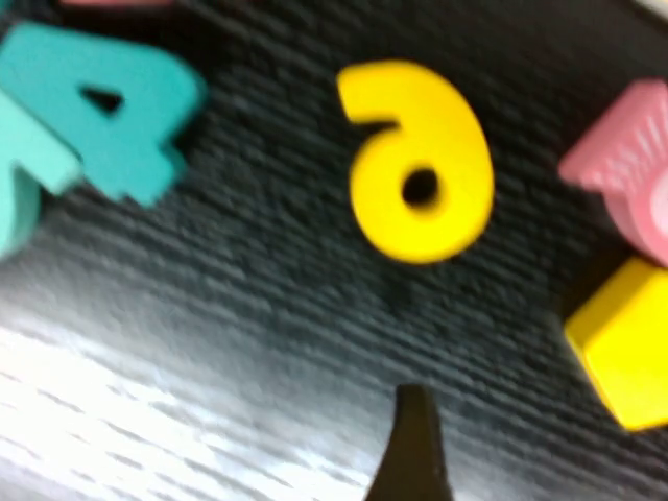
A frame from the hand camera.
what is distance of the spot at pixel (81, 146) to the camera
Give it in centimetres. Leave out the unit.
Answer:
12.2
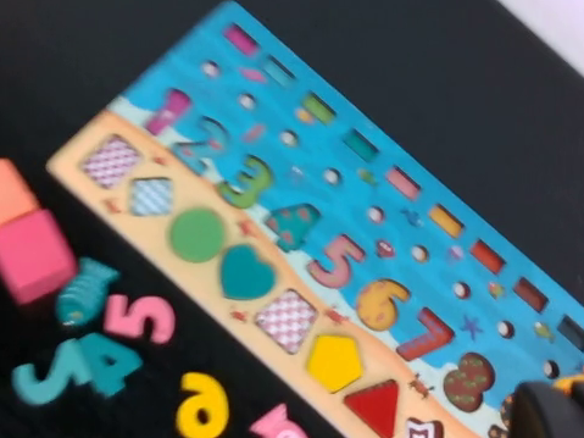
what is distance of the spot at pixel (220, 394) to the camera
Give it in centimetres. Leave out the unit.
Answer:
44.1
